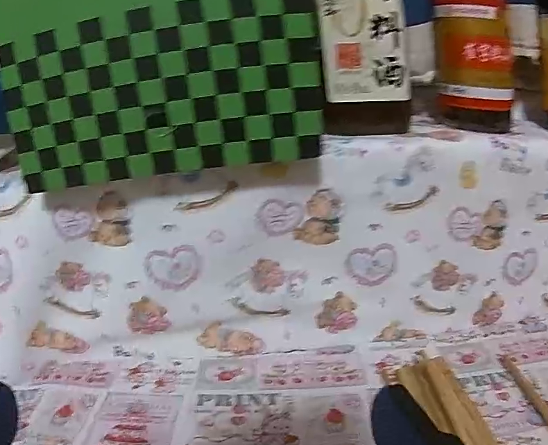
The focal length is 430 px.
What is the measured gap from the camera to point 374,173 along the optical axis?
26.6 centimetres

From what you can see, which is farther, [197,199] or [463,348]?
[463,348]

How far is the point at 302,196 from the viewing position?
0.27 m

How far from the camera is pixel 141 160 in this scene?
226 mm

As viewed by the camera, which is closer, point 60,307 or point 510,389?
point 510,389

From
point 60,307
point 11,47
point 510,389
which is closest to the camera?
point 11,47

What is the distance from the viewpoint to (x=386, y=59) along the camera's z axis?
26.9 cm

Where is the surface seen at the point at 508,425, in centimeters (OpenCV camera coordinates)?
(15.2, 11.7, 21.4)

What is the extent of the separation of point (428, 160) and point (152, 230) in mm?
184

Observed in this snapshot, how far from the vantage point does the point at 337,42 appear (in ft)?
0.87

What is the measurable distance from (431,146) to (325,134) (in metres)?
0.07

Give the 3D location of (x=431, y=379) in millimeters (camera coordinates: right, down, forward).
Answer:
(108, 99, 256)

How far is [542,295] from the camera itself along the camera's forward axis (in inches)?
12.41

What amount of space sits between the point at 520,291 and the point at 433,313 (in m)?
0.09

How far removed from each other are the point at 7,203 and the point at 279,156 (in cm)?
18.2

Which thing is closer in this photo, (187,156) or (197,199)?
(187,156)

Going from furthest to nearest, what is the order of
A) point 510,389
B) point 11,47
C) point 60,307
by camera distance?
point 60,307, point 510,389, point 11,47

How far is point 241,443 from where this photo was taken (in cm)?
22.1

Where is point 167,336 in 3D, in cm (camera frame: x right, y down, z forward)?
(-7.5, 8.2, 29.1)

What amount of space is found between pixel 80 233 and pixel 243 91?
0.14 m

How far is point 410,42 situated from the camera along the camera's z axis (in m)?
0.30

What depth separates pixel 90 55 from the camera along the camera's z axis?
0.20 meters

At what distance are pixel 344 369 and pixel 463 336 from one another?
0.11m
